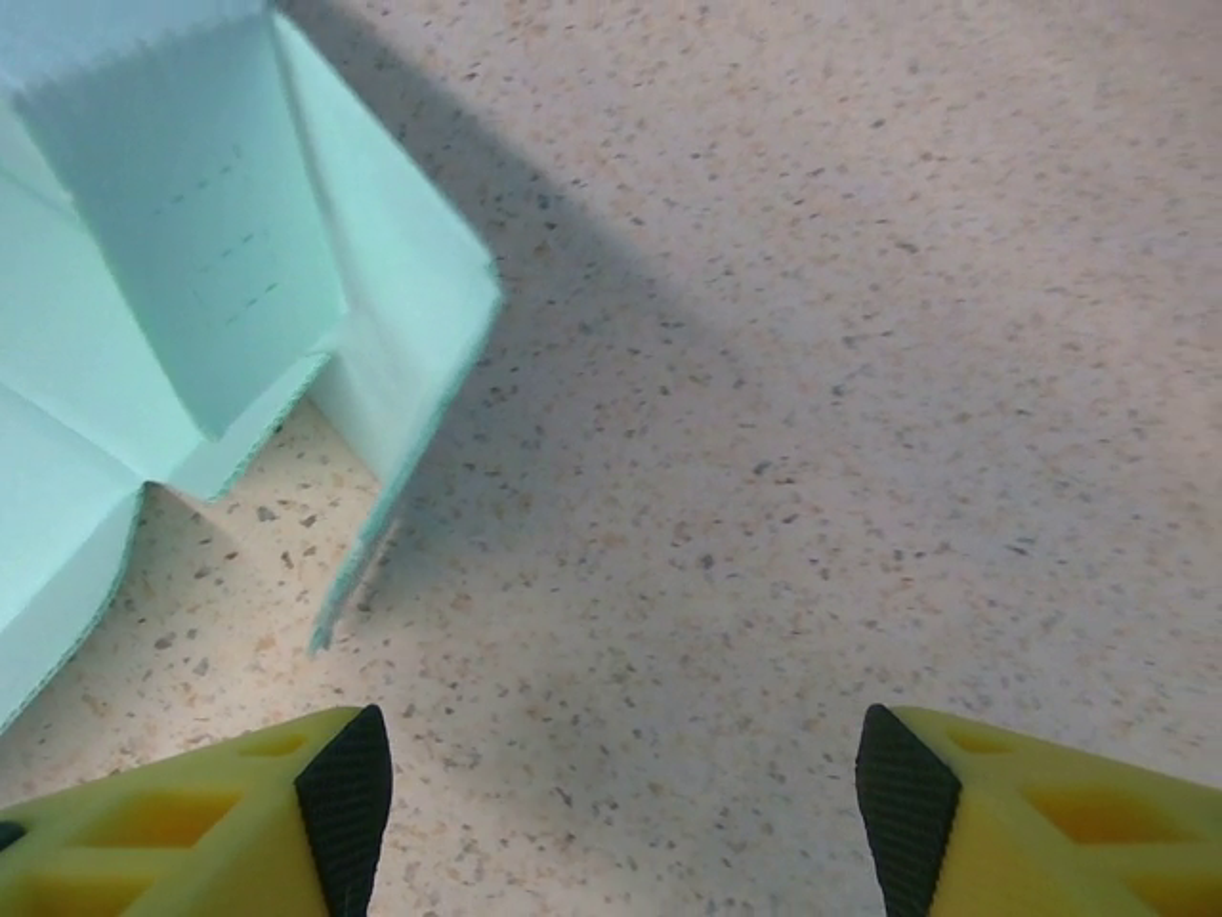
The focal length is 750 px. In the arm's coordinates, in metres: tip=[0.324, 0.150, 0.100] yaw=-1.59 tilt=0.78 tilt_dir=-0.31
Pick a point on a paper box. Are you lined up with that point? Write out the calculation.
Paper box: at (226, 249)
Where the gripper would land if lowered straight down: (519, 713)
Offset right in the image: about -0.054 m
Offset up in the image: about 0.063 m
Image right, in the arm's axes = (cos(yaw), sin(yaw)) = (cos(-1.59), sin(-1.59)) = (-0.019, -1.000)
Image up, in the arm's axes = (-sin(yaw), cos(yaw)) = (1.000, -0.019)
Move = offset right * image right + offset up * image up = -0.054 * (-0.019, -1.000) + 0.063 * (1.000, -0.019) = (0.064, 0.053) m
Goal = tip + move = (0.324, 0.150) + (0.064, 0.053) = (0.388, 0.203) m
Distance to move = sqrt(0.064^2 + 0.053^2) = 0.083 m
Lined up (within 0.02 m)? 0.083 >= 0.02, so no
